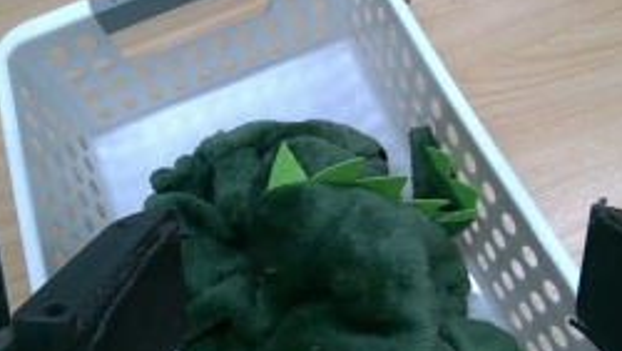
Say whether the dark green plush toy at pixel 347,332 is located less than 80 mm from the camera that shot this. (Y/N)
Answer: N
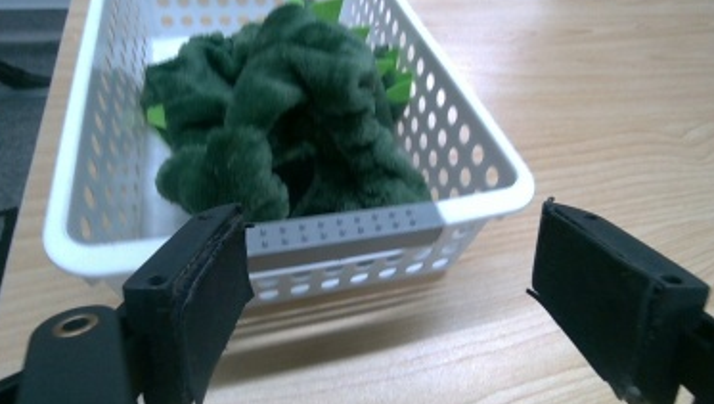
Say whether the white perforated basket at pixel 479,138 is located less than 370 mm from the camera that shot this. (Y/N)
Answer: Y
